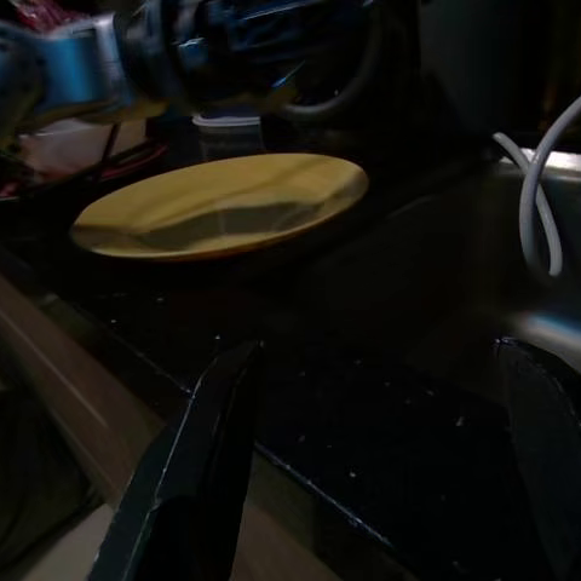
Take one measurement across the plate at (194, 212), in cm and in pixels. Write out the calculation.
Real size ~ 21.7 cm
Edges: (70, 235), (368, 182)
Apparent size = sqrt((368 - 70)**2 + (235 - 182)**2) = 303 px
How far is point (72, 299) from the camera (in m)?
0.269
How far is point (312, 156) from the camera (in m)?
0.439
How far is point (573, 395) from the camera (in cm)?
8.2
